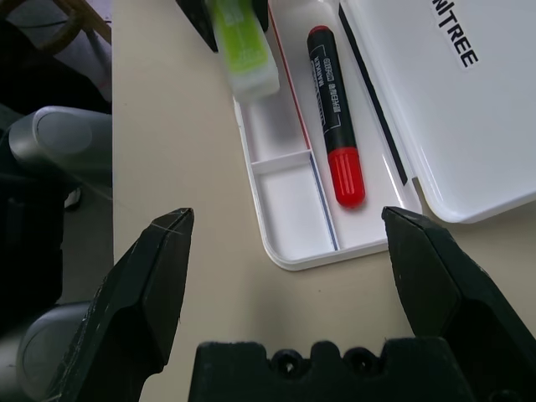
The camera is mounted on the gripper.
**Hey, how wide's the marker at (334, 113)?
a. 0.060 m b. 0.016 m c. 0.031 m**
b. 0.016 m

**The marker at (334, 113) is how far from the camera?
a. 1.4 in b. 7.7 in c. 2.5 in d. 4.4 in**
b. 7.7 in

